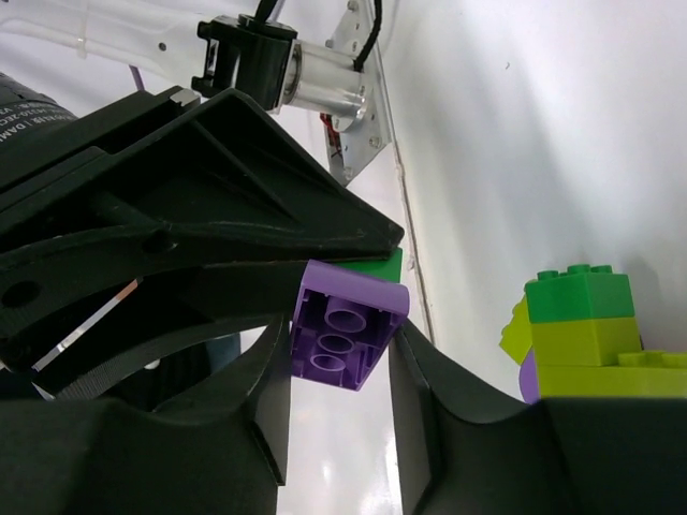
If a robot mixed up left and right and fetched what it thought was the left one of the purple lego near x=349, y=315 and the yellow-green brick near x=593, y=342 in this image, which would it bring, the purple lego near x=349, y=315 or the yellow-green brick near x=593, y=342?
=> the yellow-green brick
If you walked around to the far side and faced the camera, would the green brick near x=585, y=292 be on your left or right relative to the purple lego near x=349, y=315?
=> left
